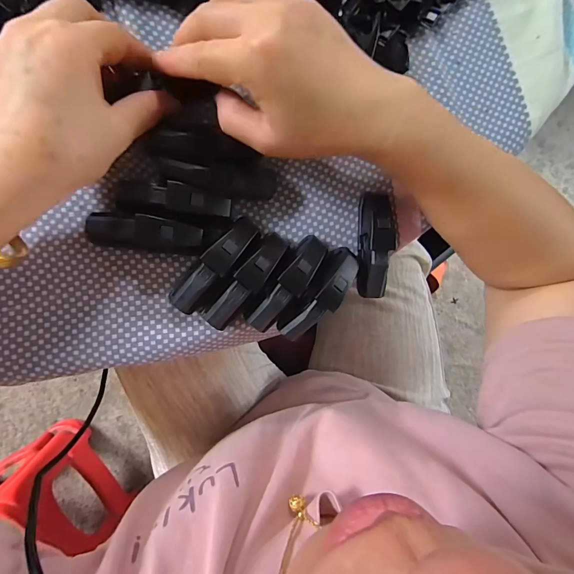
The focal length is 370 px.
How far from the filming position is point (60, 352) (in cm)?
23.4

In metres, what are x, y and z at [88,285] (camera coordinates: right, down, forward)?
(-0.128, -0.001, 0.236)

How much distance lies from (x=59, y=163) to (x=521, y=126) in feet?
1.037

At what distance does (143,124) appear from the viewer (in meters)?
0.213

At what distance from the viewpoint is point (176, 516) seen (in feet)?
0.741

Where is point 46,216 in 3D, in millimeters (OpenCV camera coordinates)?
(-152, -44, 232)

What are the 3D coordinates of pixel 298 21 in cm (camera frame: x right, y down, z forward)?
(0.6, -13.0, 17.9)

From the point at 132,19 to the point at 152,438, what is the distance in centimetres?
35.6

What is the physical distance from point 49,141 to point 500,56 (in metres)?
0.315

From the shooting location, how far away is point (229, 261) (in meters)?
0.227

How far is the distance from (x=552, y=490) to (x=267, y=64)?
253mm

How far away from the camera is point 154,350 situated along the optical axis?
0.244 meters

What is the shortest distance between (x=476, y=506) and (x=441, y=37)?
1.045 feet

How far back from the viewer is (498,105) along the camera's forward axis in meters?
0.282

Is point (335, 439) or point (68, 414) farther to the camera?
point (68, 414)

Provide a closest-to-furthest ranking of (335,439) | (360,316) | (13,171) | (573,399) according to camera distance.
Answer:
(13,171)
(573,399)
(335,439)
(360,316)

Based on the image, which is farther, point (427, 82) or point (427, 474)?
point (427, 82)

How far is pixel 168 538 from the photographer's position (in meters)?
0.212

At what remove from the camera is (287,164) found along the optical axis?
0.258 m

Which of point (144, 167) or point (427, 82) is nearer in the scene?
point (144, 167)

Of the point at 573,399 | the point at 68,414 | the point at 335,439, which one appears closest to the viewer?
the point at 573,399

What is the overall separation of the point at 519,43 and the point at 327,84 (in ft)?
0.666

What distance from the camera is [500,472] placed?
0.211 m
